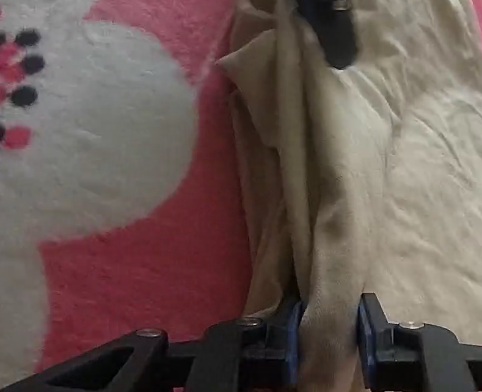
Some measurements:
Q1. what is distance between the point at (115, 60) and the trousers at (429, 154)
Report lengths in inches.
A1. 6in

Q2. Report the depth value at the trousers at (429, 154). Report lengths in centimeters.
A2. 21cm

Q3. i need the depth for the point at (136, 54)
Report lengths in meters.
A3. 0.20m

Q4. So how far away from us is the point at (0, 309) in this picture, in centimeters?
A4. 12cm

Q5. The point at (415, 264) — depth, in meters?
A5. 0.17m

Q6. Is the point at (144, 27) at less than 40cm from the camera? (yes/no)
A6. yes

